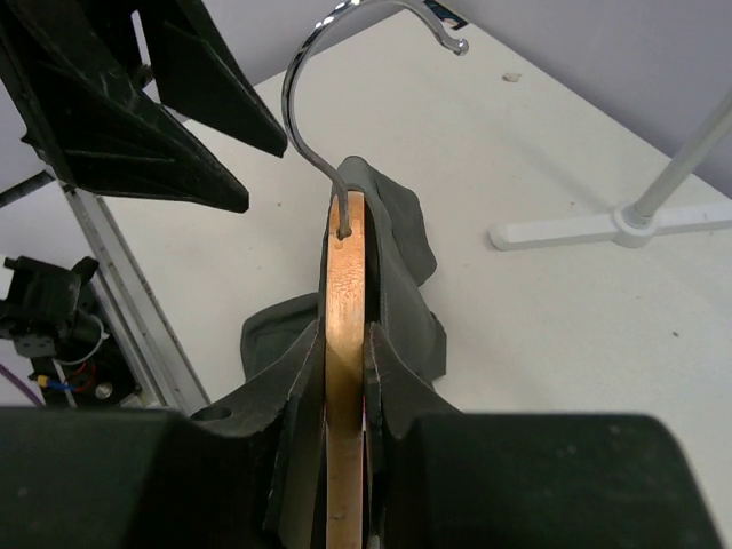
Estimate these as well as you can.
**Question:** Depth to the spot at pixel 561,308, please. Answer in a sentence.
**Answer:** It's roughly 54.2 centimetres from the lens.

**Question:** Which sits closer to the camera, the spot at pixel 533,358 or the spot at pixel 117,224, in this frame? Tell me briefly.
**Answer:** The spot at pixel 533,358, by the look of it.

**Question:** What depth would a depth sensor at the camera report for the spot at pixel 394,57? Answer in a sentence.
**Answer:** I'd say 78.1 centimetres.

